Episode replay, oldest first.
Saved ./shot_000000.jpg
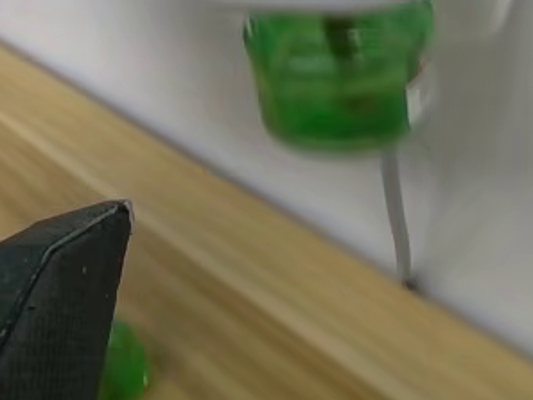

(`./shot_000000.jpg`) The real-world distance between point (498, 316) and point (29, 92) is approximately 0.360 m.
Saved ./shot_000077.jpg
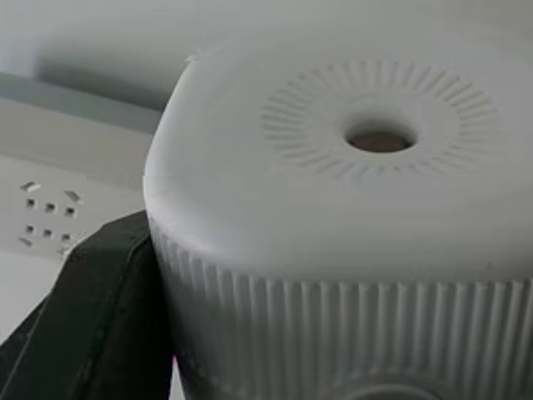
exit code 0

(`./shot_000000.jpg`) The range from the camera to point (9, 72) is 0.542 m.
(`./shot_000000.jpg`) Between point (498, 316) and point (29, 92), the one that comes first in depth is point (498, 316).
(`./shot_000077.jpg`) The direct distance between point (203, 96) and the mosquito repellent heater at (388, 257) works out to 0.033 m.
